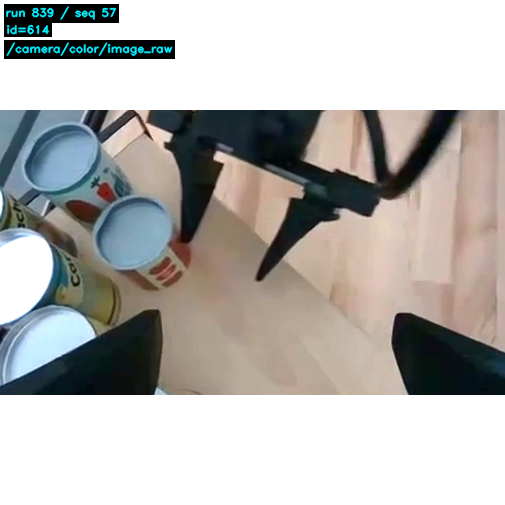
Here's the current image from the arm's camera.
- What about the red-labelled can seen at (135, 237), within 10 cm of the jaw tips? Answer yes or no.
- No
